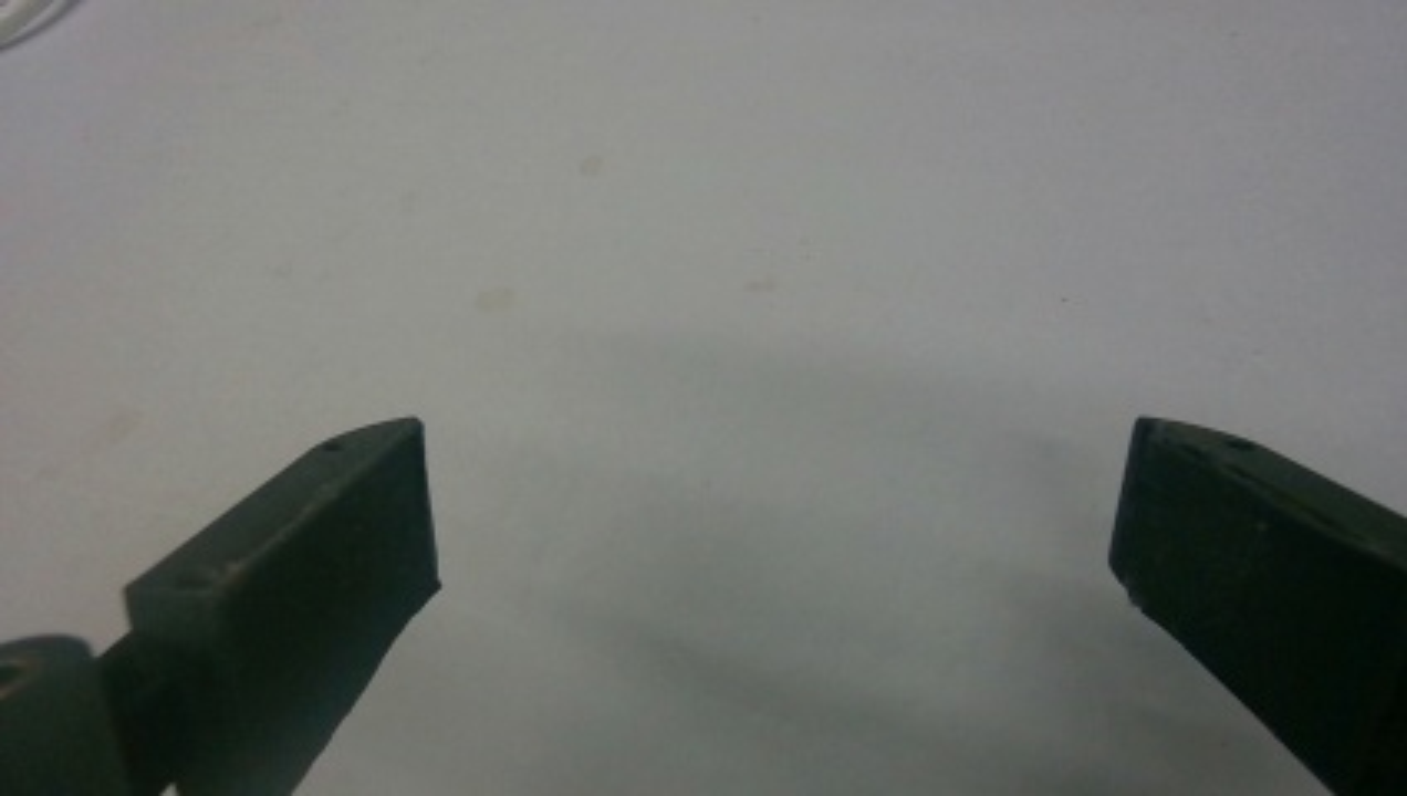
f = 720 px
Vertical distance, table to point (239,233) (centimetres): 0
